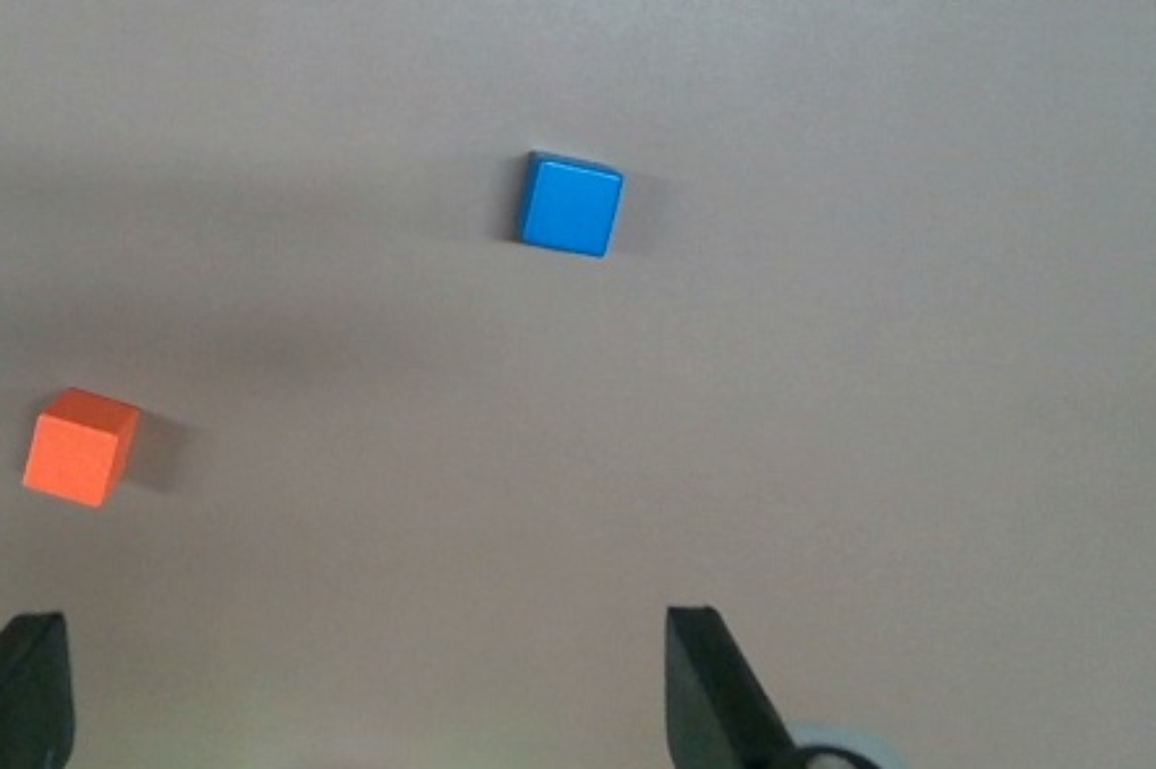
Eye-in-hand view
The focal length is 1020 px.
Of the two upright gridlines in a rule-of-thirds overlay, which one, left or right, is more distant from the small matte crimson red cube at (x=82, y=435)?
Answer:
Right.
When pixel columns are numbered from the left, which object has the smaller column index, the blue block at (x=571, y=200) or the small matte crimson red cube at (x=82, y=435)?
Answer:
The small matte crimson red cube.
